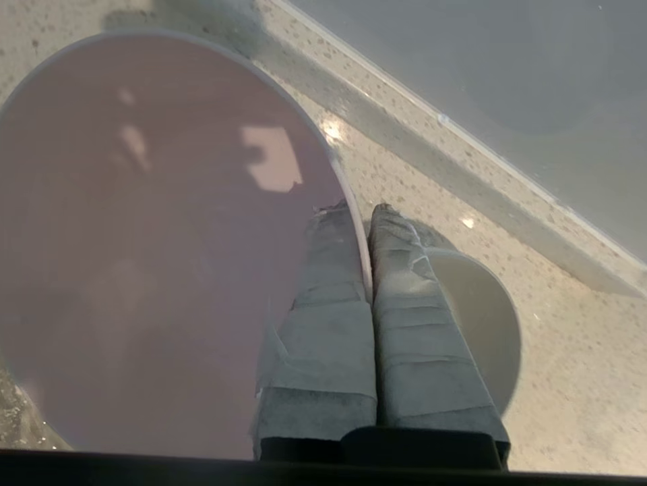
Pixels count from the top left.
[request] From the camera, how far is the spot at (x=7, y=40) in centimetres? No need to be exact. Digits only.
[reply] 22
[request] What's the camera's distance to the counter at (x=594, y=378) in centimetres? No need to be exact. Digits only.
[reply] 31
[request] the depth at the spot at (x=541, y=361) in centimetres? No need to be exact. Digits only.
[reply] 30
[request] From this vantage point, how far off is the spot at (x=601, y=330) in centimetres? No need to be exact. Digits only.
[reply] 31
